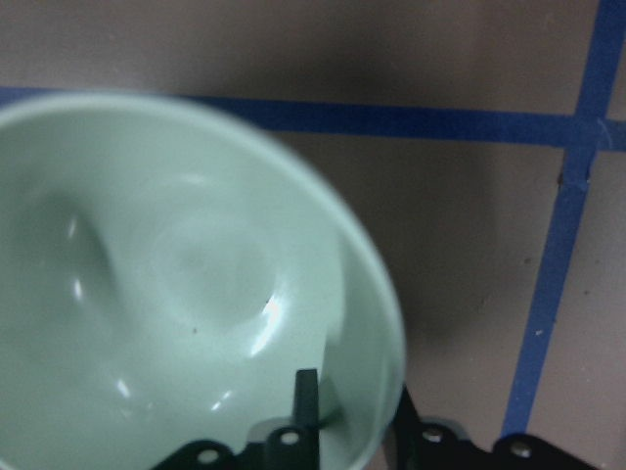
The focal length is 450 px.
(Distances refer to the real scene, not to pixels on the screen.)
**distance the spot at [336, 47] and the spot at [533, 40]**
Around 6.1 cm.

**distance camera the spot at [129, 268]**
Around 16.9 cm.

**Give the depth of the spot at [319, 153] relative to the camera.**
Around 15.6 cm.

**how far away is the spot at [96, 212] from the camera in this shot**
Around 15.8 cm.

